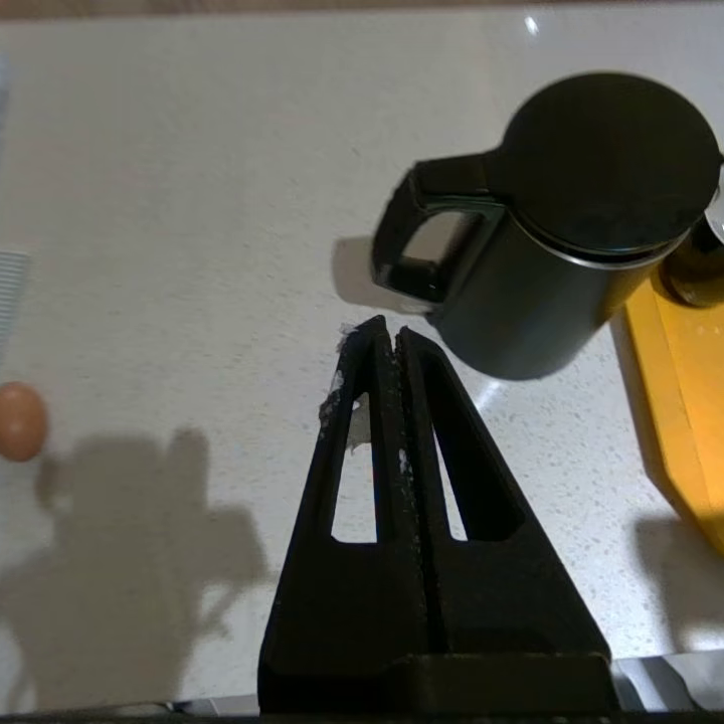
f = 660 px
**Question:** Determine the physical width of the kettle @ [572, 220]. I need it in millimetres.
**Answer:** About 121 mm across.

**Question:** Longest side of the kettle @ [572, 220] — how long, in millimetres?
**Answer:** Around 227 mm long.

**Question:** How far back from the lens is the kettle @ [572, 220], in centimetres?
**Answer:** I'd say 35.8 cm.

